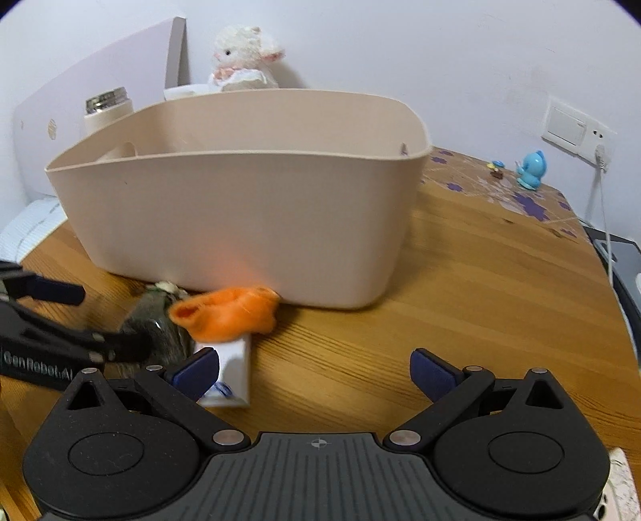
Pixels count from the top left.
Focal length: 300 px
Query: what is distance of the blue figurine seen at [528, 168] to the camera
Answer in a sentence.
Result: That's 38 cm.
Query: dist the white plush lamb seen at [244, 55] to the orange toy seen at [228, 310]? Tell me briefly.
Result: Just about 47 cm.
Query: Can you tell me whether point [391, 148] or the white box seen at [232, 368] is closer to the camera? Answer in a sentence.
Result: It's the white box seen at [232, 368].
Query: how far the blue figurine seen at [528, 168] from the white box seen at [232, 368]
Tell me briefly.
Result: Around 50 cm, point to point.
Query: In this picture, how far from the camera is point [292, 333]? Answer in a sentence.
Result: Point [292, 333] sits about 19 cm away.
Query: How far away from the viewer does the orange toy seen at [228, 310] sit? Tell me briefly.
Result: Roughly 16 cm.
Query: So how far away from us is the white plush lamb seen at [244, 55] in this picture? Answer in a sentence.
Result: It's roughly 39 cm from the lens.
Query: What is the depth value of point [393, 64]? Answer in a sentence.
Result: Point [393, 64] sits about 41 cm away.
